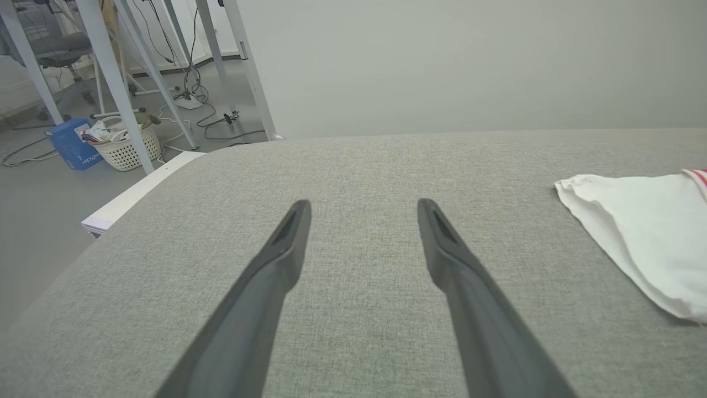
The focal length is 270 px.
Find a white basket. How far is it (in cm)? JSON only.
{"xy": [119, 153], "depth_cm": 107.8}
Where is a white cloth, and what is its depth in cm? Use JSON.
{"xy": [642, 213], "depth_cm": 19.4}
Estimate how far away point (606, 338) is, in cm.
13.7
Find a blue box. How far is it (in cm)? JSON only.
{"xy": [77, 151], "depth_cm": 114.6}
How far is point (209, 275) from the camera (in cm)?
20.5
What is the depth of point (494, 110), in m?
0.538
